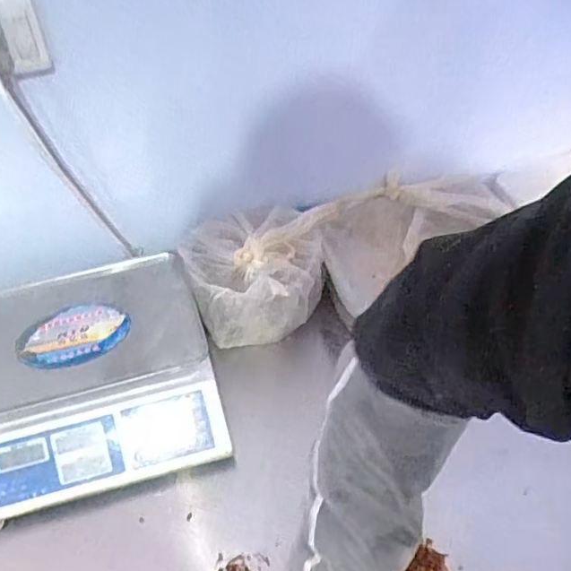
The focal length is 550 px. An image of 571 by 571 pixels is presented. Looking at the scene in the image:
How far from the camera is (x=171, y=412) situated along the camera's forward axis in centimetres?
69.6

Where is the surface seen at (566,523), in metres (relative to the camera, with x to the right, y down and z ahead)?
(0.323, 0.274, 0.653)

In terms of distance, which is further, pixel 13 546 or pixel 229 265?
pixel 229 265

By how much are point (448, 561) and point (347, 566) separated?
0.229 meters

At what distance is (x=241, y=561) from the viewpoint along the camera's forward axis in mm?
632

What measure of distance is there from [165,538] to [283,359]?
0.329 m

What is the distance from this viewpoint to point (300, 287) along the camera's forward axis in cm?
78.3

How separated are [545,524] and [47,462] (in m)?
0.595

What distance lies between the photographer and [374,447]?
443 mm

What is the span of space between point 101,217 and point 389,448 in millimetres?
572

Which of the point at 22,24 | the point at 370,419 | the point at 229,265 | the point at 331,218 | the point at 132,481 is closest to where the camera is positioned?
the point at 370,419

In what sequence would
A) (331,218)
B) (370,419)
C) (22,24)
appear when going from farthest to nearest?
(331,218)
(22,24)
(370,419)

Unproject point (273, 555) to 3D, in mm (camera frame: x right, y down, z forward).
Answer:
(-14, 314, 636)

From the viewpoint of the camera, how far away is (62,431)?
66.6cm

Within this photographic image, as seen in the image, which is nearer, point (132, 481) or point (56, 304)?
point (132, 481)

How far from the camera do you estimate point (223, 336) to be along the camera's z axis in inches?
32.68

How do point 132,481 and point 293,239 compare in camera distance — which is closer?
point 132,481

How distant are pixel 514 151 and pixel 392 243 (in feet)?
0.883

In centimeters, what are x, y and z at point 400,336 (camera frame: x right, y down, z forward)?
(8.1, 3.7, 40.0)

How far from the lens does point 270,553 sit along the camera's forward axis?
2.092 feet

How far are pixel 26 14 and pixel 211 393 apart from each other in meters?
0.490

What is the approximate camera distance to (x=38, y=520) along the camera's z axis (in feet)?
2.169

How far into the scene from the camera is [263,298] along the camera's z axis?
777 millimetres
